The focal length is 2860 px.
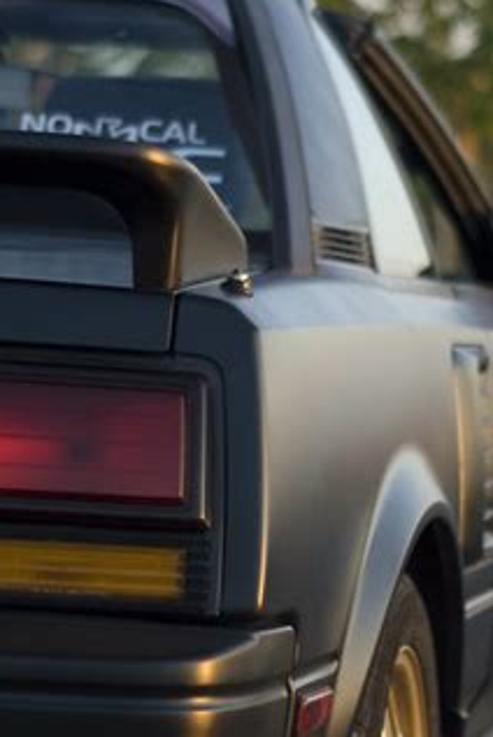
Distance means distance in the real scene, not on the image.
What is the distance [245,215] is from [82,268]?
65cm

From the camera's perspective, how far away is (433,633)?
453 centimetres

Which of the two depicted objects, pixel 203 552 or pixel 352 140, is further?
pixel 352 140

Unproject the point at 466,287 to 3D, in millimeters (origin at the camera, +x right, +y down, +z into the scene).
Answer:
(416, -154, 5412)

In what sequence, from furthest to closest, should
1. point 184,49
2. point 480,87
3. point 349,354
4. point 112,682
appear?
point 480,87 > point 184,49 > point 349,354 > point 112,682

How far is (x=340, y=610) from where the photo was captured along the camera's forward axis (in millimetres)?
3664

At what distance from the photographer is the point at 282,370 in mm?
3484

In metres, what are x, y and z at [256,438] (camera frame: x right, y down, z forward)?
(0.01, 0.08, 3.37)

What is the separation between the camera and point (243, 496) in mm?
3345

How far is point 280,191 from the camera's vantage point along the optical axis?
166 inches

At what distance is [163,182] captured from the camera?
333cm

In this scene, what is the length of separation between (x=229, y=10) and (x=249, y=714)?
5.21 feet

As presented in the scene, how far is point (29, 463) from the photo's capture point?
3.30 meters

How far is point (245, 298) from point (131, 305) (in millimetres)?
208

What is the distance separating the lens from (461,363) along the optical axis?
15.7 feet

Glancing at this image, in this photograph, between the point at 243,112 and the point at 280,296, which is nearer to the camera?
the point at 280,296

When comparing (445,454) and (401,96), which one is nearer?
(445,454)

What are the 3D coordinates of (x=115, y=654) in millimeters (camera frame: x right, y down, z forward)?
(-150, 326, 3263)

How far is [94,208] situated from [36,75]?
84cm

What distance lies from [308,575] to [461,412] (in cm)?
120

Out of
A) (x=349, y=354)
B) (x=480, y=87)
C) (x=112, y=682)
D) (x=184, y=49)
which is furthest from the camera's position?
(x=480, y=87)

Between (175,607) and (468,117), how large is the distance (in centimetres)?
2173

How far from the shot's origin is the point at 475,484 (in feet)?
15.5
